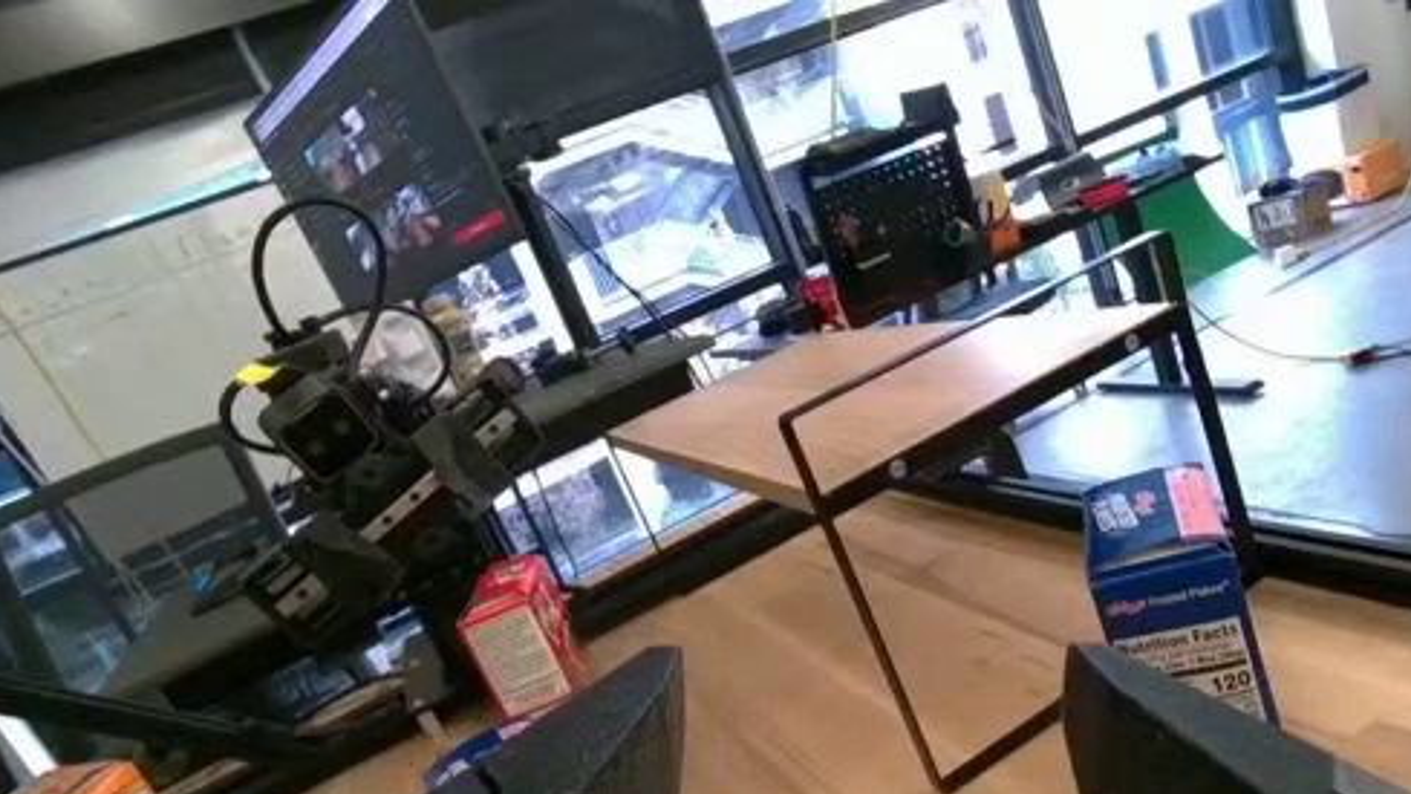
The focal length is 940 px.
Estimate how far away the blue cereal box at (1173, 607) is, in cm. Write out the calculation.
True size ≈ 4.0 cm
Opposite edges: (1102, 626), (1242, 589)
Size in the image = √((1242 - 1102)² + (626 - 589)²) = 145 px
Depth = focal length × true size / size in the image = 940 × 4.0 / 145 = 25.9 cm
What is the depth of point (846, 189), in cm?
232.6
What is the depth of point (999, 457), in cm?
73.5
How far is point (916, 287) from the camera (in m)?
2.42
